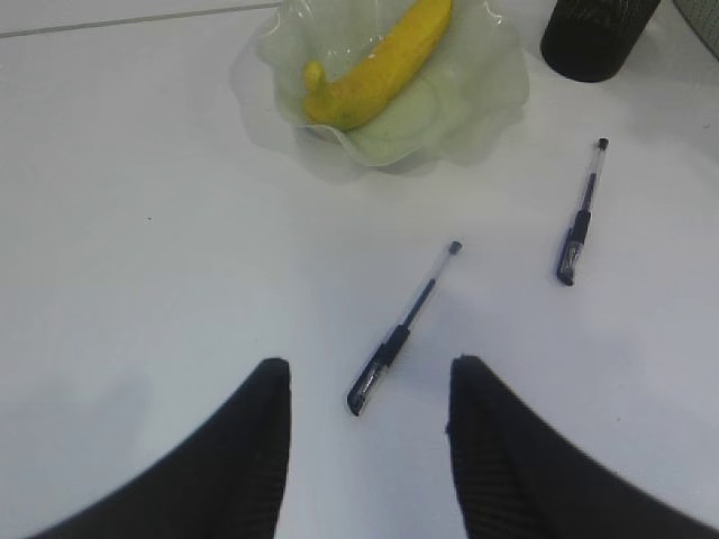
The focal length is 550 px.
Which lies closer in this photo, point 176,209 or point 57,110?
point 176,209

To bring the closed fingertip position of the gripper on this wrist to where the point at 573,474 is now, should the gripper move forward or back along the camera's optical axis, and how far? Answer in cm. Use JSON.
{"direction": "back", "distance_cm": 4.6}

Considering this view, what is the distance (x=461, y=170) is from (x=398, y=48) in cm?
11.4

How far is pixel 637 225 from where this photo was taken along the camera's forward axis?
442mm

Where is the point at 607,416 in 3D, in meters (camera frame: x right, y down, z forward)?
(0.163, 0.109, 0.368)

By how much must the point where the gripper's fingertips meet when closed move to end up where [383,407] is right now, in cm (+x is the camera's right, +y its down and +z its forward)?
(1.3, 7.1, 24.2)

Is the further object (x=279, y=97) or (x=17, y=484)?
(x=279, y=97)

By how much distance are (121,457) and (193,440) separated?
11.73 inches

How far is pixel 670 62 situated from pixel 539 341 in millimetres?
331

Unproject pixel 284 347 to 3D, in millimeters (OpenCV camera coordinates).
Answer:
(-52, 66, 379)

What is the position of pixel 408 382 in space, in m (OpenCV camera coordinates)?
(0.032, 0.088, 0.371)

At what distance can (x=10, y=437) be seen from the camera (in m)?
0.343

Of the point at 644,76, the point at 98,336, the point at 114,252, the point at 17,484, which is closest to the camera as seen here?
the point at 17,484

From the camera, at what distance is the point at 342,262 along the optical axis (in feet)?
1.357

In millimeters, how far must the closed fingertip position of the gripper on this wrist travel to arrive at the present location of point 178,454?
48

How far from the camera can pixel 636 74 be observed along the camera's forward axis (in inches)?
20.62

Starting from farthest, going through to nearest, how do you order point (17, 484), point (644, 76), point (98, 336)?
1. point (644, 76)
2. point (98, 336)
3. point (17, 484)

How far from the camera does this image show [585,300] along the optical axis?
16.05 inches

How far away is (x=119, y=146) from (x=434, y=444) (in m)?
0.337

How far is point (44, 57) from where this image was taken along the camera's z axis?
1.630 ft

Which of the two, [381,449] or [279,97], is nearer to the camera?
[381,449]

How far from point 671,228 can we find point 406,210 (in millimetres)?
210

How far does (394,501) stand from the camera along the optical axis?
336mm

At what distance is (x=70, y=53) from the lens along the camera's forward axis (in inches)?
19.74

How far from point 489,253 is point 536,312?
0.185 feet

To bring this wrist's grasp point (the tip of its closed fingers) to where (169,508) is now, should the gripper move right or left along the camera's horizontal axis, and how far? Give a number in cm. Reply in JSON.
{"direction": "left", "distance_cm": 2.5}

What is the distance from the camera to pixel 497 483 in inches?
3.36
